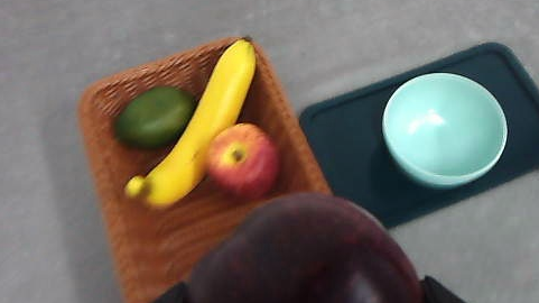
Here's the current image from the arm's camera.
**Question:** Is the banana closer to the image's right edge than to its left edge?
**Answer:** no

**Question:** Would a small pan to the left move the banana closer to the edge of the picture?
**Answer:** no

